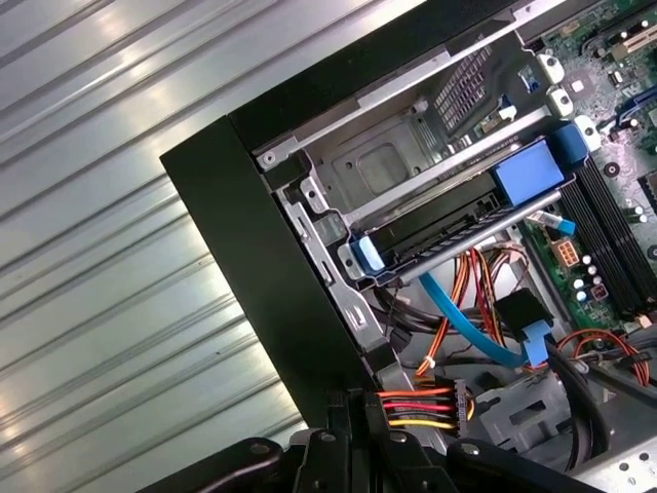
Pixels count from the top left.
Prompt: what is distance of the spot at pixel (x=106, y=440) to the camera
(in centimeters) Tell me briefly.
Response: About 35.8 centimeters.

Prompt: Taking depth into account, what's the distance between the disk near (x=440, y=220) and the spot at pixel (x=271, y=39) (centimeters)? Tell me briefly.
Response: Looks like 24.9 centimeters.

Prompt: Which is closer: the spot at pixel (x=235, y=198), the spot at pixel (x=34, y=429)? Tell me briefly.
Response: The spot at pixel (x=235, y=198) is nearer.

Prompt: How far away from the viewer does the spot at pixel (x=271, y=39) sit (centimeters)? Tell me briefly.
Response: Around 34.5 centimeters.

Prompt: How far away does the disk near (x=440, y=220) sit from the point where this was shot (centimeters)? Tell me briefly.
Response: It's 19.0 centimeters away.

